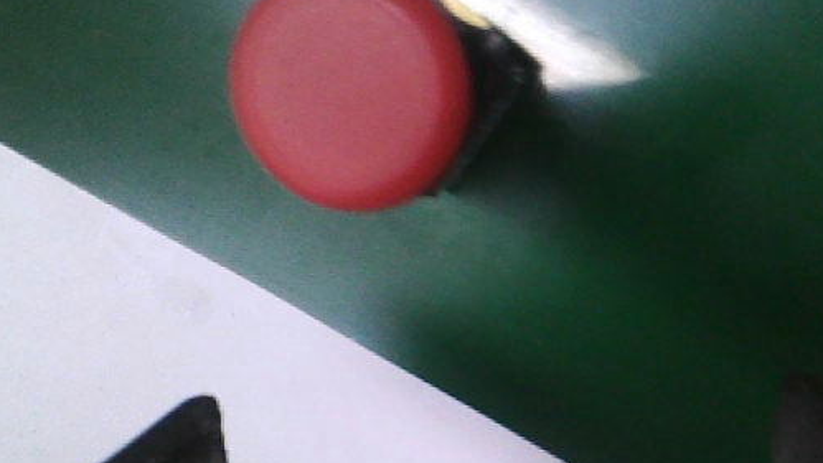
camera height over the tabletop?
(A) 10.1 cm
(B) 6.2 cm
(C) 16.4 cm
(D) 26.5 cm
D
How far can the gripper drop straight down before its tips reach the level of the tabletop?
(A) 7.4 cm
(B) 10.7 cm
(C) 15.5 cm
C
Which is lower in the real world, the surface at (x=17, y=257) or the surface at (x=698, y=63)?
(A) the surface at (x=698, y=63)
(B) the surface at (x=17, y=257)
B
